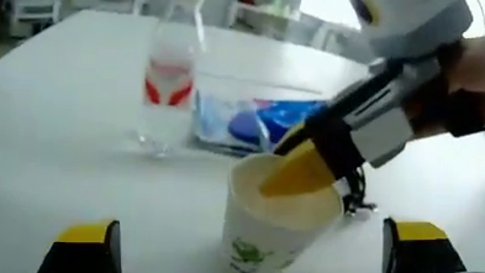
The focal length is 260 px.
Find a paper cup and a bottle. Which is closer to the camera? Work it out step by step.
Paper cup: at (269, 232), depth ≈ 13.0 cm
Bottle: at (178, 36), depth ≈ 21.9 cm
Comparison: 13.0 < 21.9
Answer: paper cup
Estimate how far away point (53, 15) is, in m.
1.980
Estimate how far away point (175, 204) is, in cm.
22.1
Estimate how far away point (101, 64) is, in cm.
44.6
